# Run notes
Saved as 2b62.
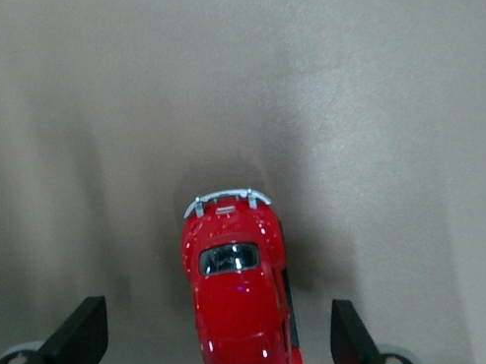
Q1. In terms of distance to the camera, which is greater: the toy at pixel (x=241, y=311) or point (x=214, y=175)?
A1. For the toy at pixel (x=241, y=311) versus point (x=214, y=175), the deeper object is point (x=214, y=175).

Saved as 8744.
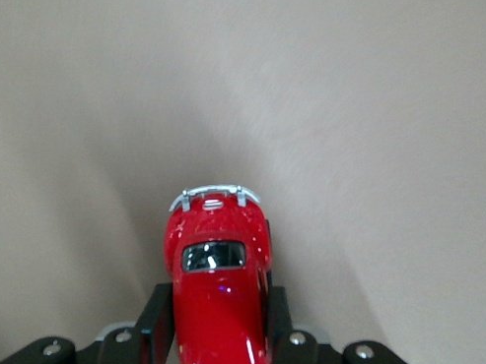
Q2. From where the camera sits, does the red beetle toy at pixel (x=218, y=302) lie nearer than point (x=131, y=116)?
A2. yes

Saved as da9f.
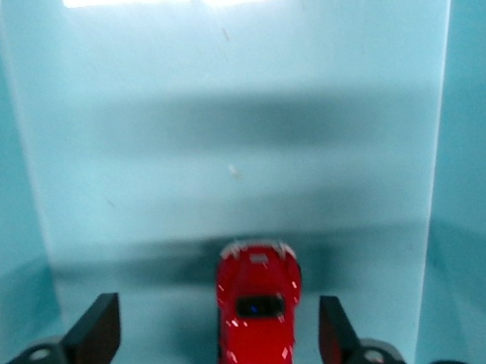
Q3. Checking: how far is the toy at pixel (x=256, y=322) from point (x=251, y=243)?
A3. The distance separating the toy at pixel (x=256, y=322) and point (x=251, y=243) is roughly 47 mm.

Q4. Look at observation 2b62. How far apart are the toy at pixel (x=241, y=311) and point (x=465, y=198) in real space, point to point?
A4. The segment joining the toy at pixel (x=241, y=311) and point (x=465, y=198) has a length of 120 mm.

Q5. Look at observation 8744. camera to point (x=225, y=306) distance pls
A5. From where the picture was taken, point (x=225, y=306) is about 143 mm away.

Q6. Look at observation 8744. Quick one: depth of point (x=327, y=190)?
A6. The image puts point (x=327, y=190) at a depth of 215 mm.

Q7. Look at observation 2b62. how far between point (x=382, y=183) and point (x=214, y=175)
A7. A straight line from point (x=382, y=183) to point (x=214, y=175) would be 79 mm long.

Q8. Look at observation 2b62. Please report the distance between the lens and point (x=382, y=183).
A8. The estimated depth of point (x=382, y=183) from the camera is 180 mm.

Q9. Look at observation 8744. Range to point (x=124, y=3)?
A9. Point (x=124, y=3) sits 204 mm from the camera.

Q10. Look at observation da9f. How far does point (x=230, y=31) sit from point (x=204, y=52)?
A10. A string stretched from point (x=204, y=52) to point (x=230, y=31) would measure 16 mm.

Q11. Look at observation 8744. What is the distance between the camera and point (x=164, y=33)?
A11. The z-distance from the camera to point (x=164, y=33) is 206 mm.

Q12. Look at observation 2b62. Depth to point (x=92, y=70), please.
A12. The range from the camera to point (x=92, y=70) is 178 mm.

